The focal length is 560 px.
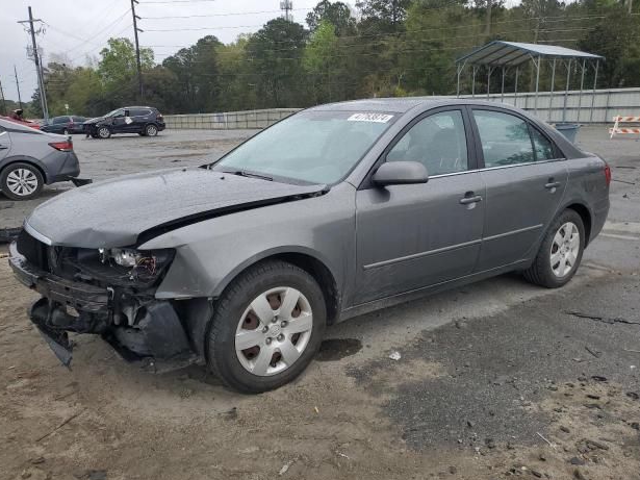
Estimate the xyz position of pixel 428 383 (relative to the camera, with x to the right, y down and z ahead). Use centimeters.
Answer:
(65, 86, 332)

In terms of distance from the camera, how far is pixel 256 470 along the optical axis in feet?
8.41

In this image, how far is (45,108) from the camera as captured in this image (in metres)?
56.4

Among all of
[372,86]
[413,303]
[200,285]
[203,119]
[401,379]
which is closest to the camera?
[200,285]

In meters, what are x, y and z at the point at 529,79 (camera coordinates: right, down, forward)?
(15.89, -12.17, 42.18)

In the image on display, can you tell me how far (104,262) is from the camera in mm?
3035

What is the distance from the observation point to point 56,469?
2573 millimetres

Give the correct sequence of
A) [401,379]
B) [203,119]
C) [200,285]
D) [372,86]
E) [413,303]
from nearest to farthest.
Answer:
[200,285] < [401,379] < [413,303] < [203,119] < [372,86]

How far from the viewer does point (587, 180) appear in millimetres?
4936

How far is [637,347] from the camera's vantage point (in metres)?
3.81

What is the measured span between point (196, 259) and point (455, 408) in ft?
5.30

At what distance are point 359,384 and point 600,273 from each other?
3.32 meters

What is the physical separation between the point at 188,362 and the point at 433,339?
1.80 meters

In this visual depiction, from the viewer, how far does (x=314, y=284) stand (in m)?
3.28

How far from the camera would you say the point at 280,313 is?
3164 mm

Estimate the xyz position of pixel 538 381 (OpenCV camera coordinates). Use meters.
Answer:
(1.32, 0.85, 3.34)

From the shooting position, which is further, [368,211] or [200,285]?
[368,211]

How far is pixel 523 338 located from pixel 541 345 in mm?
135

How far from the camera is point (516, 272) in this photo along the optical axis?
5.01 metres

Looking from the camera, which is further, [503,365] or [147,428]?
[503,365]

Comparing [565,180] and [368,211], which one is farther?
[565,180]

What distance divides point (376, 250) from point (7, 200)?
330 inches

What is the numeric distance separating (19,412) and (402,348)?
234cm
